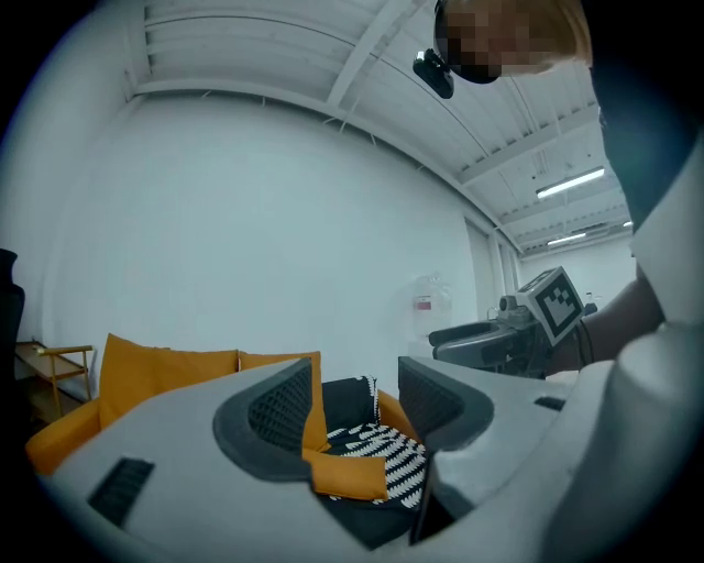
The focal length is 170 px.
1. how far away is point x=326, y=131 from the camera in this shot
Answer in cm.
116.3 cm
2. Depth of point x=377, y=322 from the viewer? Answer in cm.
107.1 cm
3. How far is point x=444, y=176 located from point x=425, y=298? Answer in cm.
169.7 cm
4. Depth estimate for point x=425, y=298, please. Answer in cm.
111.8 cm
